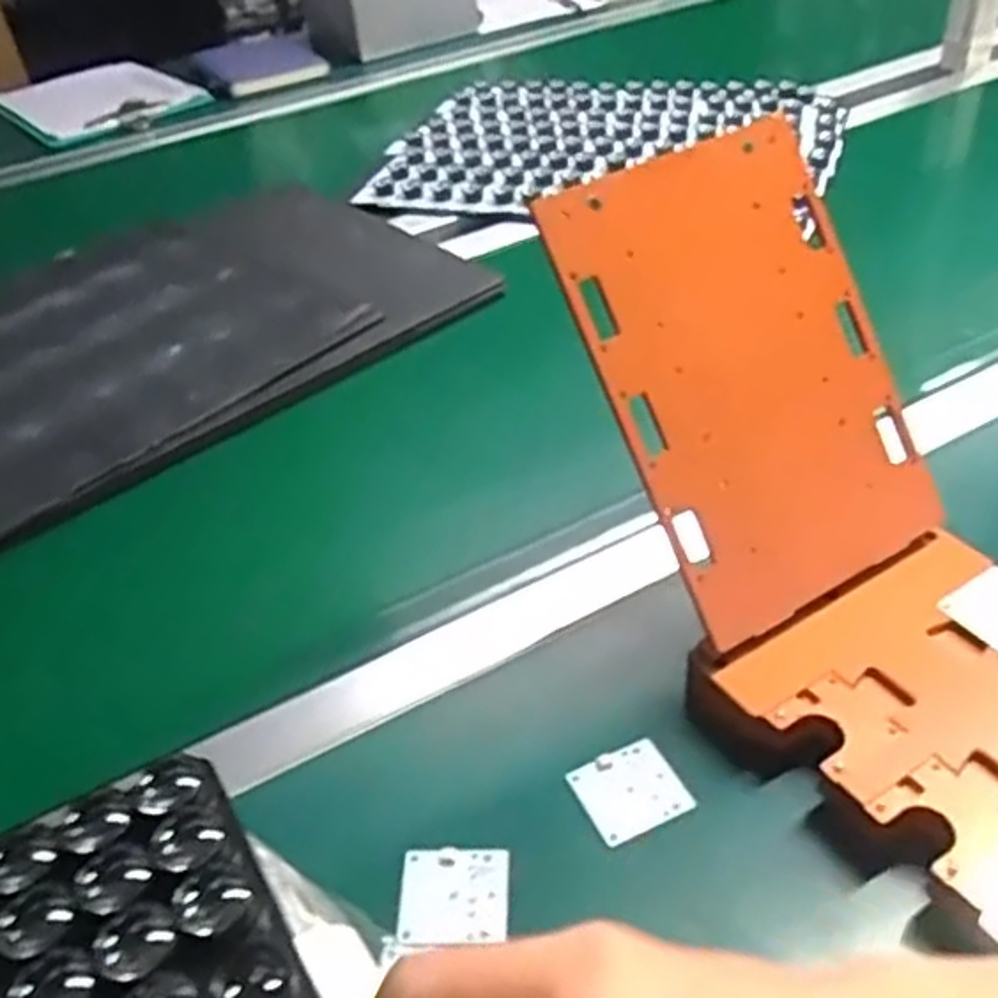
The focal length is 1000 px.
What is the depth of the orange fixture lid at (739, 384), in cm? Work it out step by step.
Endpoints: (658, 156), (837, 591)
Real size ~ 23.7 cm
Size in the image = sqrt((837 - 658)**2 + (591 - 156)**2) = 470 px
Depth = focal length * real size / size in the image = 1000 * 23.7 / 470 = 50.4 cm
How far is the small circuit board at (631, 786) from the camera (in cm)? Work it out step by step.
Endpoints: (586, 814), (672, 768)
Real size ~ 4.8 cm
Size in the image = sqrt((672 - 586)**2 + (814 - 768)**2) = 98 px
Depth = focal length * real size / size in the image = 1000 * 4.8 / 98 = 49.0 cm
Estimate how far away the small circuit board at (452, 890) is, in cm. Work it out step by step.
Endpoints: (399, 896), (509, 896)
Real size ~ 5.0 cm
Size in the image = 509 - 399 = 110 px
Depth = focal length * real size / size in the image = 1000 * 5.0 / 110 = 45.5 cm
